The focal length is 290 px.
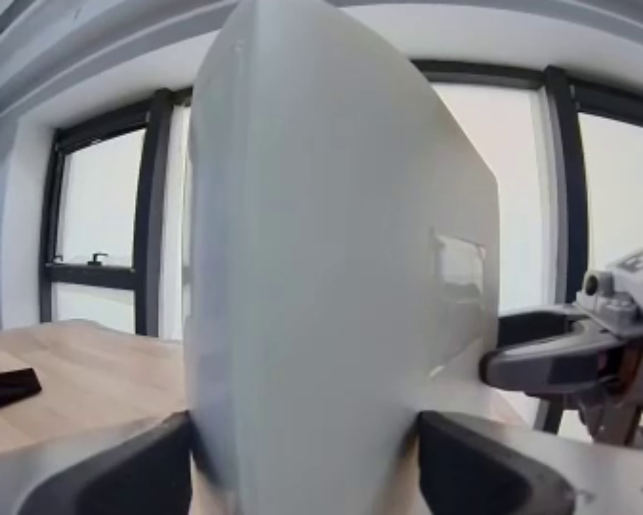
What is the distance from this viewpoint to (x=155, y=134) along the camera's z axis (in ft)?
3.87

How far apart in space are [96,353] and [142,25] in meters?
1.31

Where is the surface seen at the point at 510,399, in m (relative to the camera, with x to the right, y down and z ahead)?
(0.733, 0.540, 0.930)

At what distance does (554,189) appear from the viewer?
0.91m

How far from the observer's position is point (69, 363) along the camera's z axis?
510mm

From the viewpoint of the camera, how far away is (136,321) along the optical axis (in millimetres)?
1149

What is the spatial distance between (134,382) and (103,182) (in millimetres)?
1388

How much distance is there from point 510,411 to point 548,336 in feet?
1.13

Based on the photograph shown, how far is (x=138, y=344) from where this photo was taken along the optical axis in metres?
0.73

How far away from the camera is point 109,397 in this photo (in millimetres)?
400

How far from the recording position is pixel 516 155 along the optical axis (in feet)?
3.17

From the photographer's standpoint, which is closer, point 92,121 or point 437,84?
point 437,84

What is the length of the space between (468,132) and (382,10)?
0.53m

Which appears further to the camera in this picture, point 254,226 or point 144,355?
point 144,355

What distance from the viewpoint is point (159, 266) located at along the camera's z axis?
48.07 inches

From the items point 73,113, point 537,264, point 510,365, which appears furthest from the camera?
point 73,113

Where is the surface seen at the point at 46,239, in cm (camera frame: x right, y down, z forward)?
(-170.1, -13.5, 137.9)

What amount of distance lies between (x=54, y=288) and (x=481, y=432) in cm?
220.7

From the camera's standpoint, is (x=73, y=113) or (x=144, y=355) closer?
(x=144, y=355)

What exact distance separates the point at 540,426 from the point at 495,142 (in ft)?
3.58

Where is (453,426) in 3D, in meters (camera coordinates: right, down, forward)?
(0.037, 0.047, 0.069)

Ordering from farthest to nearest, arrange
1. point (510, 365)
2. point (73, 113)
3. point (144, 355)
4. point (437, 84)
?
1. point (73, 113)
2. point (437, 84)
3. point (144, 355)
4. point (510, 365)

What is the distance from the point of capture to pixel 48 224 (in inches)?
54.42
